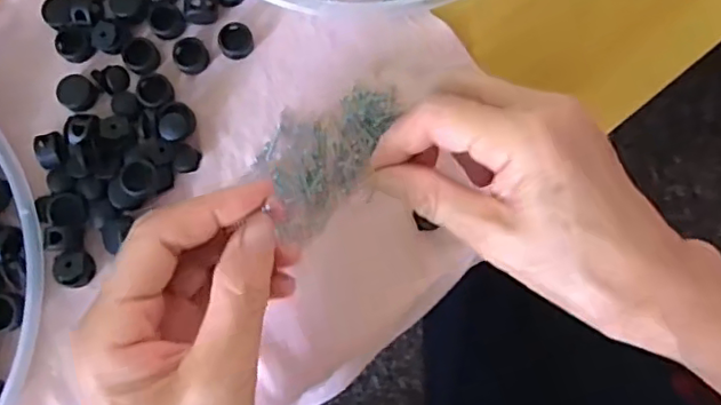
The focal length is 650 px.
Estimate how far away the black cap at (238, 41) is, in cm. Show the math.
Endpoints: (235, 22), (235, 60)
Actual size ≈ 1.9 cm
Size in the image = 60 - 22 = 38 px
Distance = focal length × actual size / size in the image = 650 × 1.9 / 38 = 32.5 cm
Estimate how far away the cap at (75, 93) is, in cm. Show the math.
Endpoints: (56, 92), (99, 92)
Actual size ≈ 2.2 cm
Size in the image = 99 - 56 = 43 px
Distance = focal length × actual size / size in the image = 650 × 2.2 / 43 = 33.3 cm
